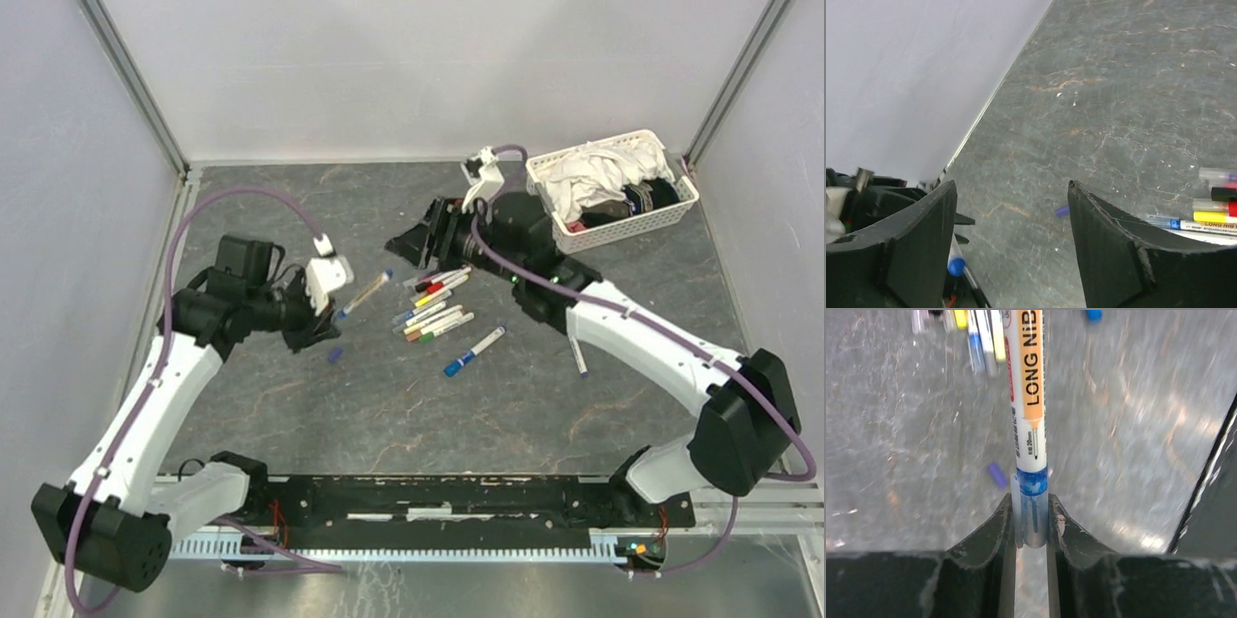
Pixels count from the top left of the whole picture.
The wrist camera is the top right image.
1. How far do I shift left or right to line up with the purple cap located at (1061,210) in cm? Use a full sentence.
The TCP must translate sideways to align with the purple cap located at (1061,210), by 7.6 cm to the right.
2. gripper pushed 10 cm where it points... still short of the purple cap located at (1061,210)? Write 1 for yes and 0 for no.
1
